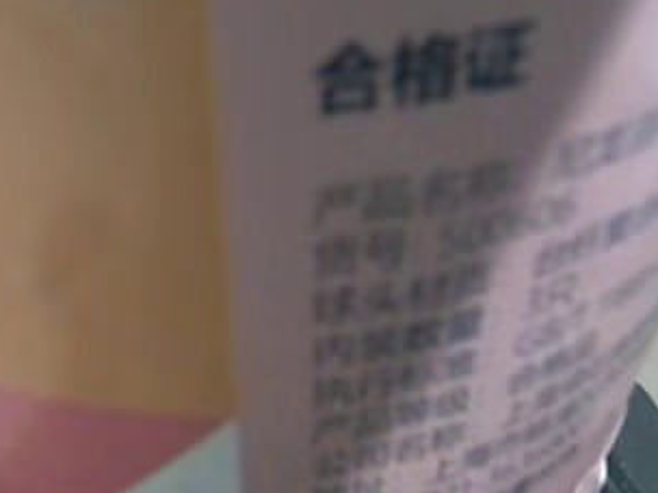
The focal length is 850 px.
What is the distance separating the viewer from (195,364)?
5.1cm

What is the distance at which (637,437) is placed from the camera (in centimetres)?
6.8

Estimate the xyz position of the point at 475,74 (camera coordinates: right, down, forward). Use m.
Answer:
(0.007, -0.009, 0.047)

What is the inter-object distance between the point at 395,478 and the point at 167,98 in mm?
27

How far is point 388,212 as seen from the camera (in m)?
0.048

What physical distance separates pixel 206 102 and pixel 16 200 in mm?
13

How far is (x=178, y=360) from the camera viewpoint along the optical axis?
2.02 inches

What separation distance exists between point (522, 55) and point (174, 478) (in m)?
0.032

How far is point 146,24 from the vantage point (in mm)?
42

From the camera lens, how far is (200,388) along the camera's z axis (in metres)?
0.052

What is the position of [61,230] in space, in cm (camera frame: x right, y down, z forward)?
(-1.5, -0.1, 4.8)

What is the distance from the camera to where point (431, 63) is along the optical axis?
0.045 meters

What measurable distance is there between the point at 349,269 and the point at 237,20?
0.050 ft

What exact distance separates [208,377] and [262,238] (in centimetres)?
1.0

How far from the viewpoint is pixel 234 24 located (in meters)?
0.042

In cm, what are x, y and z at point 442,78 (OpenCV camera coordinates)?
(0.6, -0.8, 4.6)

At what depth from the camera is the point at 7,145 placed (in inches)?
1.80
